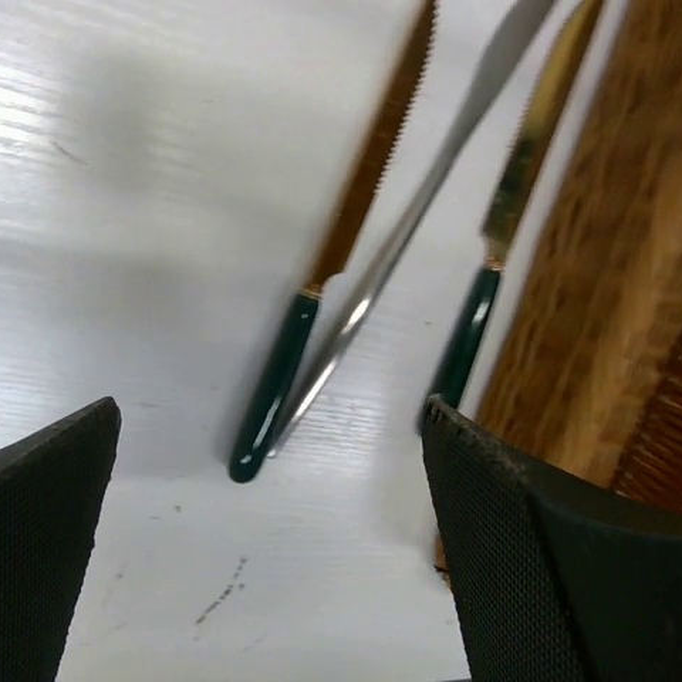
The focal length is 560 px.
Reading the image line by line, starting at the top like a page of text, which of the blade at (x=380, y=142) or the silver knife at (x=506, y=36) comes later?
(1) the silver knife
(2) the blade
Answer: 2
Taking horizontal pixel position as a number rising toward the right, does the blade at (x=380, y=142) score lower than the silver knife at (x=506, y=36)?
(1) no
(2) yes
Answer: 2
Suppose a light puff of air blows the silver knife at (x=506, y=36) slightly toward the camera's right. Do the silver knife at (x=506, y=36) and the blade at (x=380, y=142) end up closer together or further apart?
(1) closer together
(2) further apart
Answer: 2
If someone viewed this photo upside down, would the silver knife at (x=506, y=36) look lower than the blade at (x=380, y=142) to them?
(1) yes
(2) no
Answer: 1
